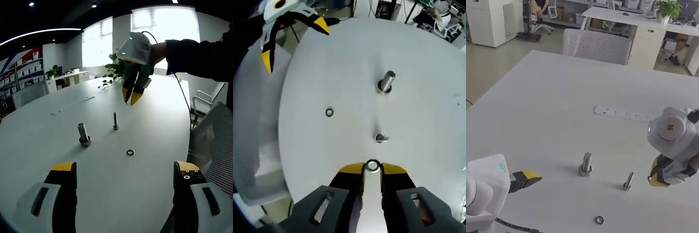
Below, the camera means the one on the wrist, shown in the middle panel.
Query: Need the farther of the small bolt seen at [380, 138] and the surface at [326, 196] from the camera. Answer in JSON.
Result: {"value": "small bolt seen at [380, 138]"}
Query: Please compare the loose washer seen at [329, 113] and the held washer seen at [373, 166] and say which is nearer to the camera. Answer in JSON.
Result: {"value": "held washer"}
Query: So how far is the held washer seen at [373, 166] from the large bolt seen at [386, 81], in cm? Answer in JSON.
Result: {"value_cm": 15.7}
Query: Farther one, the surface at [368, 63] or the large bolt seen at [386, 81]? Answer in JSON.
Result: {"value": "surface at [368, 63]"}
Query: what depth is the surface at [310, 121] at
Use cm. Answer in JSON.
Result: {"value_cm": 22.8}
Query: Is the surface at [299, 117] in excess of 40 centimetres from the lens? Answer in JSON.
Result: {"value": false}
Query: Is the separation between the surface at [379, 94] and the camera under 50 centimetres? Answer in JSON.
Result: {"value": true}
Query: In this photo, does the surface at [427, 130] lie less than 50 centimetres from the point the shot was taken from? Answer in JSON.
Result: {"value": true}
